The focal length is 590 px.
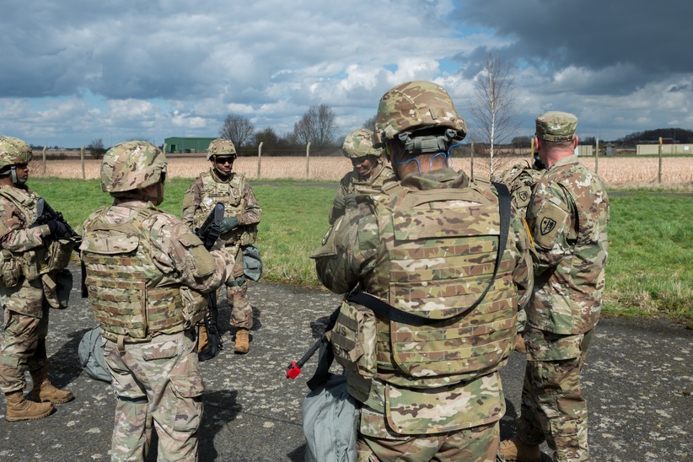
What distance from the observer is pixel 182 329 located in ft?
11.1

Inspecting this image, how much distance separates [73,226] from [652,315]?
13.0 metres

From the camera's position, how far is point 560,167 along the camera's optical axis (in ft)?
12.6

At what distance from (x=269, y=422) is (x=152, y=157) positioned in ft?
7.93

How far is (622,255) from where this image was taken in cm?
1122

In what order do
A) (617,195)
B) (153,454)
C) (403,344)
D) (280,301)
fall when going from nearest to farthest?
(403,344) < (153,454) < (280,301) < (617,195)

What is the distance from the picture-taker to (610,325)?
7.09 metres

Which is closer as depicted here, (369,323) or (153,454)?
(369,323)

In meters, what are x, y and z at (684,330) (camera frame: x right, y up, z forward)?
(3.79, -1.12, 6.84)

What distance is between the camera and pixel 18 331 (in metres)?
4.66

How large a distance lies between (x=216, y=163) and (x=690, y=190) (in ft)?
74.6

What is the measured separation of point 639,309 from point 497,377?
573cm

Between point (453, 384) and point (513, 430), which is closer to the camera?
point (453, 384)

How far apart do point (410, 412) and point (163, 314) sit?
155 centimetres

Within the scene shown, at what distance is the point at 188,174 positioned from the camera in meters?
31.8

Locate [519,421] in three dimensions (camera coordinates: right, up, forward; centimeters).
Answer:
(119, -131, 415)

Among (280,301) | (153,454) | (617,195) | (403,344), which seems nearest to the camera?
(403,344)

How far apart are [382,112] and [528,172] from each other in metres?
4.89

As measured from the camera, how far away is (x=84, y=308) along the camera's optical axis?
7.89m

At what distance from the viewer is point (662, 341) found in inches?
255

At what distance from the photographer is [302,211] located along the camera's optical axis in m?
18.5

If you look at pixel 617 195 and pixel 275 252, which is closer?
pixel 275 252

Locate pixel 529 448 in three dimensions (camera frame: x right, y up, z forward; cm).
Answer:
(125, -148, 412)
